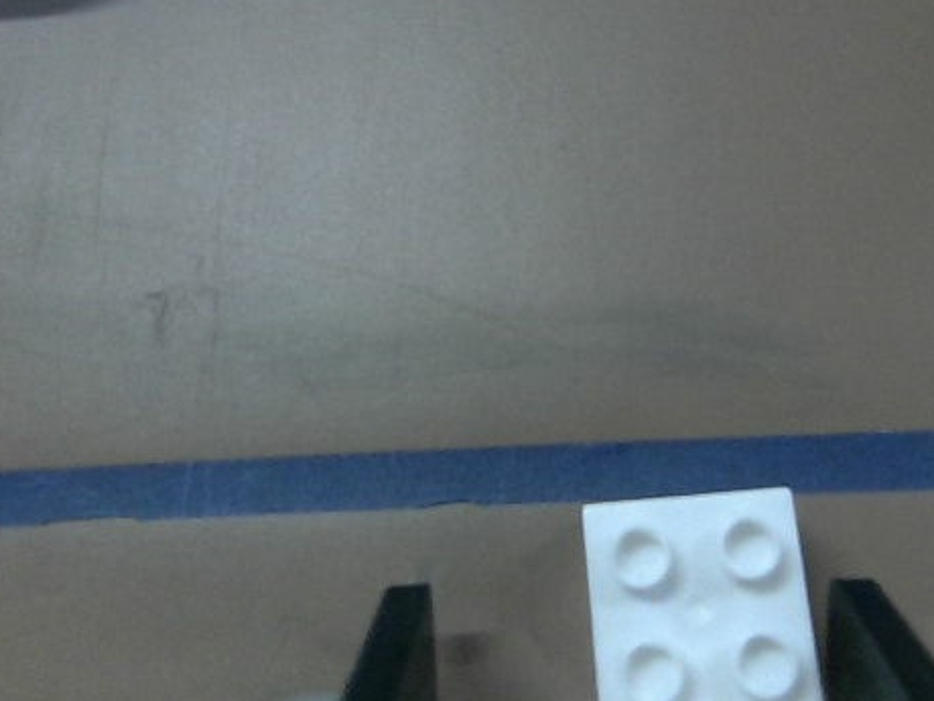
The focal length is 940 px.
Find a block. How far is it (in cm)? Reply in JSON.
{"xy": [701, 614], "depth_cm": 13.8}
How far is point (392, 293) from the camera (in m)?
0.18
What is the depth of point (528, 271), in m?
0.18
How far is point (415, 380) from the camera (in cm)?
17.1
